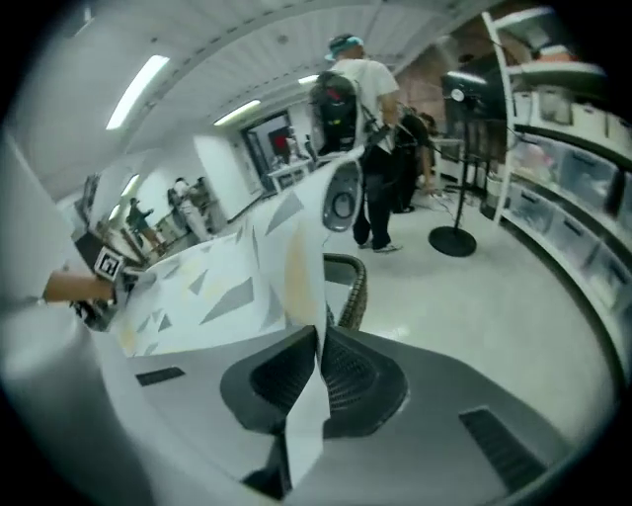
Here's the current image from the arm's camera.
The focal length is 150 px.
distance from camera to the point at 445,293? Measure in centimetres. approximately 75.5cm
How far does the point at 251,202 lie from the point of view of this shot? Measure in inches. approximately 176.1in
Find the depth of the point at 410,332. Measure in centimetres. approximately 67.8cm
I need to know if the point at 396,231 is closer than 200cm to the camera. yes
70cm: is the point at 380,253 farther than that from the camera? yes
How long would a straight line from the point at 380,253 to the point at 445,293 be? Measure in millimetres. approximately 574mm
